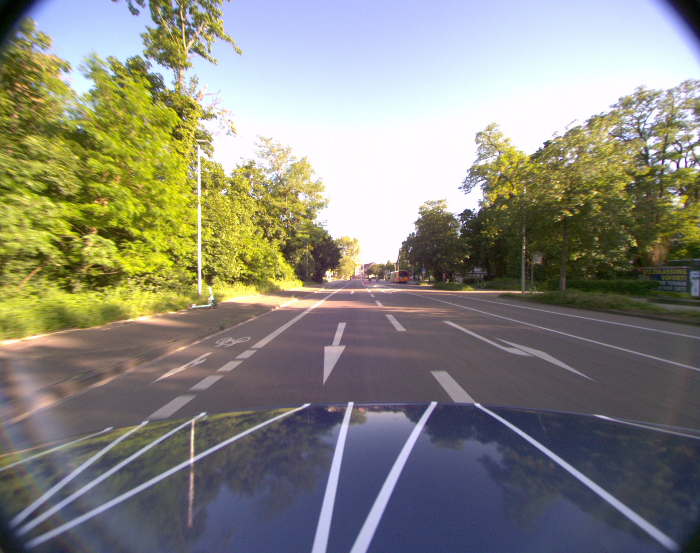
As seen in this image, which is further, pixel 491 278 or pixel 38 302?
pixel 491 278

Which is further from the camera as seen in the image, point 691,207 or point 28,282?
point 691,207

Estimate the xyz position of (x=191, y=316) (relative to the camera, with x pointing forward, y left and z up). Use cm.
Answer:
(997, 649, -152)

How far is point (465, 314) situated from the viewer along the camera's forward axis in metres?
10.4

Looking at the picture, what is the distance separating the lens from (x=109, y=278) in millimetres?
10934

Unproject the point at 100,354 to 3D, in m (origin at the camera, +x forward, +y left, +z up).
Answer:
(5.30, 5.40, -1.62)

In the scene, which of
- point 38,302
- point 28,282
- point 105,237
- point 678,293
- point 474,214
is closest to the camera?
point 38,302

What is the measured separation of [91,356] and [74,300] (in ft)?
15.8

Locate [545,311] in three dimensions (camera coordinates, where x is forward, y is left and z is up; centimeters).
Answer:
(1230, -971, -160)

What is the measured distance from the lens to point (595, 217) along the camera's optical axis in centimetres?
1292

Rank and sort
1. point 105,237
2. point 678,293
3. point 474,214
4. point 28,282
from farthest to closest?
point 474,214
point 678,293
point 105,237
point 28,282

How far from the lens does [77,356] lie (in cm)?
508

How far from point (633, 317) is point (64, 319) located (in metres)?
20.2

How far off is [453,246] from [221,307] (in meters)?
32.2

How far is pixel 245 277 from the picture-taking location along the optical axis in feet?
70.4

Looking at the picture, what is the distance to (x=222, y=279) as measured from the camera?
19244 millimetres

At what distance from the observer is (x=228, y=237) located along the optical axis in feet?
57.7

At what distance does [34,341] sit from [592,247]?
22.4 meters

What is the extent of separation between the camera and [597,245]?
1591cm

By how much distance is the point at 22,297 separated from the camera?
7.70 meters

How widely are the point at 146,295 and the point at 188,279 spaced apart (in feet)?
12.4

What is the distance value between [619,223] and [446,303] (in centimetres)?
959
